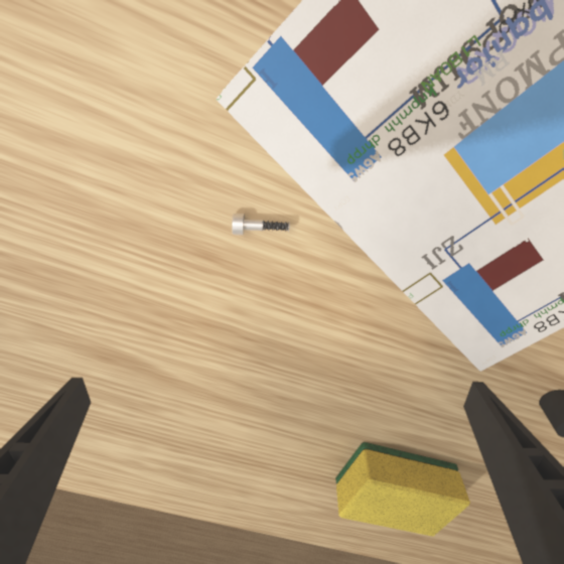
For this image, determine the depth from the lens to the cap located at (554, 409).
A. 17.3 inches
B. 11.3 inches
B.
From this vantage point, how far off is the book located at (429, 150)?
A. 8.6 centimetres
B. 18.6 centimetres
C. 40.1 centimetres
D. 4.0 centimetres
B.
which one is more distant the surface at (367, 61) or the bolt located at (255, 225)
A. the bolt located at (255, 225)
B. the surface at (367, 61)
A.
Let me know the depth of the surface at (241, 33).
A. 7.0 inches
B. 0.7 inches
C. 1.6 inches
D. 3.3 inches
A.
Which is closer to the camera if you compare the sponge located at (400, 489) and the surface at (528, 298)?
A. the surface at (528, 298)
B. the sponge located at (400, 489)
A.
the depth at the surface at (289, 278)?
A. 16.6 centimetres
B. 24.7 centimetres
B.
